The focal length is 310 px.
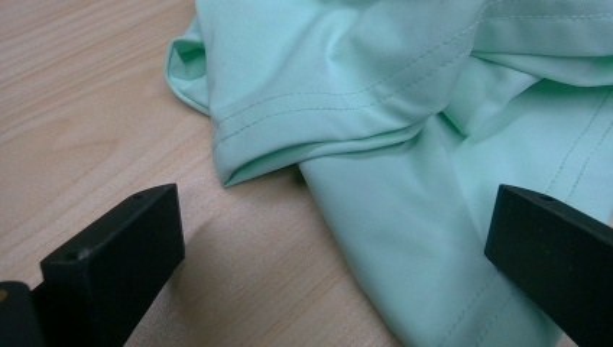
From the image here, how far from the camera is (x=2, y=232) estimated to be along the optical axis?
10.0 cm

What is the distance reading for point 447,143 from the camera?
10.0 cm

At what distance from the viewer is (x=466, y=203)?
0.301ft

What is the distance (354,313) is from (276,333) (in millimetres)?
23

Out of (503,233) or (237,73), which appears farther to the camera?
(237,73)

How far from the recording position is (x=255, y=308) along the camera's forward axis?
91 millimetres

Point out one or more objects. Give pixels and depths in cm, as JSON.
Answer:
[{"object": "garment", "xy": [404, 114], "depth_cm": 9.1}]

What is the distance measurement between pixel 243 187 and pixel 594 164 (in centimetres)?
11.4

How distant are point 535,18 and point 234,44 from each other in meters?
0.093

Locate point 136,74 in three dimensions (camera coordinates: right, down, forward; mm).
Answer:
(-71, -41, 130)

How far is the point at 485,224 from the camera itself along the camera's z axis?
90mm

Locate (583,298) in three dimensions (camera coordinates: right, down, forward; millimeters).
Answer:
(54, 25, 61)

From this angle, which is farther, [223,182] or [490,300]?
[223,182]

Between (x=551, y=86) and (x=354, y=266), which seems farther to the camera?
(x=551, y=86)

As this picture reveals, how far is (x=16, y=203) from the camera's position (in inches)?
4.11

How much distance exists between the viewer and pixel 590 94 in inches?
4.25

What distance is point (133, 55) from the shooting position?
135 millimetres

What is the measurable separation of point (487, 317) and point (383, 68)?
0.073 m
